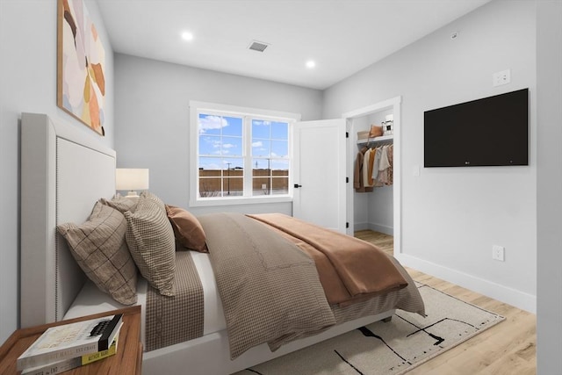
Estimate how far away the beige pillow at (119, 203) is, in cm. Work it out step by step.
Edges: (99, 200), (137, 203)
Physical size ≈ 26.8 cm
Size in pixels = √((137 − 99)² + (203 − 200)²) = 38 px
Focal length ≈ 260 px
Distance = focal length × physical size / size in pixels = 260 × 26.8 / 38 = 183.4 cm
